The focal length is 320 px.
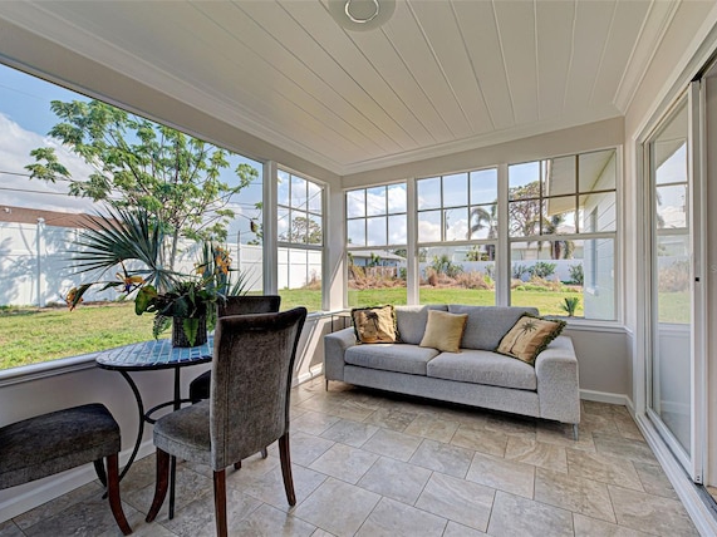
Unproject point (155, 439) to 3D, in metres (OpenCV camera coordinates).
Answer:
(-0.99, 0.84, 1.53)

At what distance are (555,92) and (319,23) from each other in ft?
6.40

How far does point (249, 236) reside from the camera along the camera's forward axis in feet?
9.93

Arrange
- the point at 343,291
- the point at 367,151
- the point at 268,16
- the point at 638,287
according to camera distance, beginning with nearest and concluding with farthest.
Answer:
1. the point at 268,16
2. the point at 638,287
3. the point at 367,151
4. the point at 343,291

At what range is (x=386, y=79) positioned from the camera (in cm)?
233

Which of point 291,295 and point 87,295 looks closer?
point 87,295

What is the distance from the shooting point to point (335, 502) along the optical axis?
1693 millimetres

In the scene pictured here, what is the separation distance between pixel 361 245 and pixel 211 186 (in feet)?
6.83

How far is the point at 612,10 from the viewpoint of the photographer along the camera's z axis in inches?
68.3

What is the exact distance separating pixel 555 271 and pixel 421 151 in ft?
6.34

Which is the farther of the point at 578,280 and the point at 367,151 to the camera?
the point at 367,151

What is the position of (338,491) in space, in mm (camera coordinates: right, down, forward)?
(-115, 1249, 1779)

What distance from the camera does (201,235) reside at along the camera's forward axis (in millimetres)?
2598

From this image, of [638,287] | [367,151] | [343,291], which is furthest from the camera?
[343,291]

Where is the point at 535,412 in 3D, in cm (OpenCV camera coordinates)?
(134, 109, 242)

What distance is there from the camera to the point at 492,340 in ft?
10.1

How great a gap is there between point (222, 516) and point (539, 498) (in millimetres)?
1590

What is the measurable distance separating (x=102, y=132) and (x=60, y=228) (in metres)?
0.68

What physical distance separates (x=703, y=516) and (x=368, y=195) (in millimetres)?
3785

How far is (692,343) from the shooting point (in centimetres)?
167

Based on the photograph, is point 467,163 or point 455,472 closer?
point 455,472

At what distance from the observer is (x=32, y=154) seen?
5.88 ft

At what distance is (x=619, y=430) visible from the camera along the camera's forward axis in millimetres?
2397
